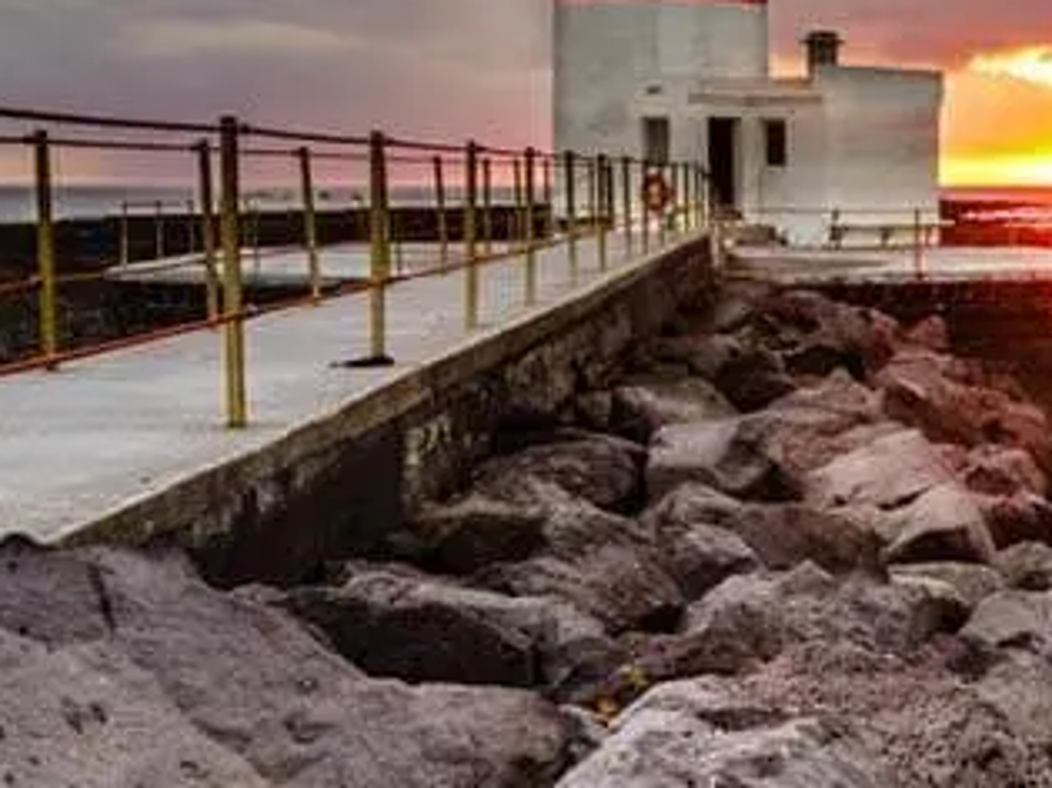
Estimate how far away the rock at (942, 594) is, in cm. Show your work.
Endpoints: (890, 582), (995, 582)
True size ≈ 33.6 cm
Apparent size = 995 - 890 = 105 px
Focal length ≈ 1810 px
Distance = focal length · true size / apparent size = 1810 · 33.6 / 105 = 579.2 cm
